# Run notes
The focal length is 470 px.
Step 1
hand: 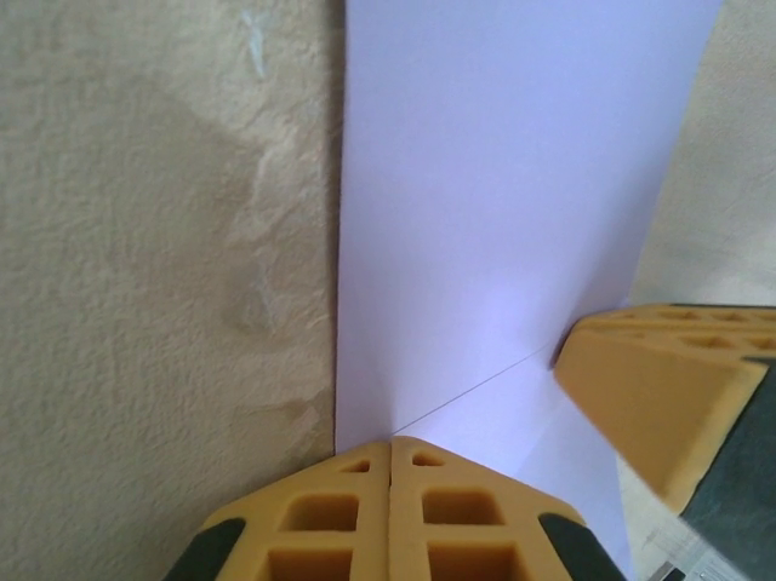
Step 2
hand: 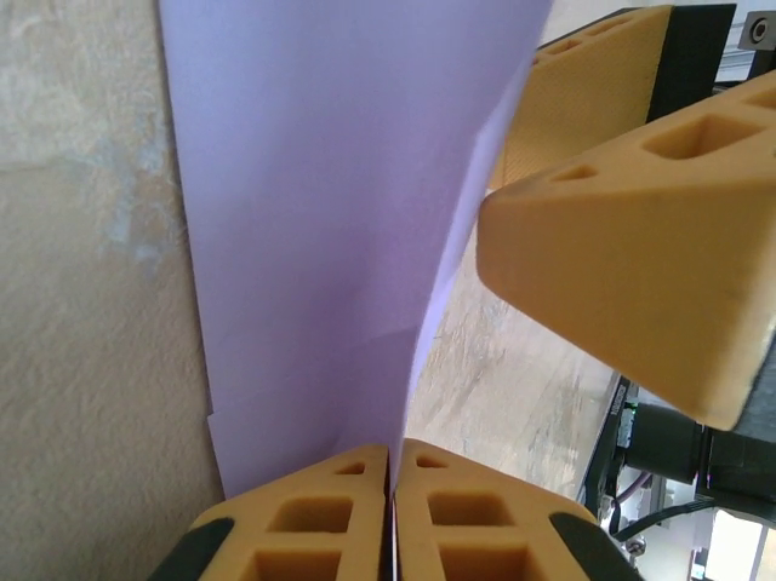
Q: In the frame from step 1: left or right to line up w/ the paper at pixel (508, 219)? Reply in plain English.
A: right
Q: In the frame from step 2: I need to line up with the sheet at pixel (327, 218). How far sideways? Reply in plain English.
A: My estimate is 11 mm to the left.
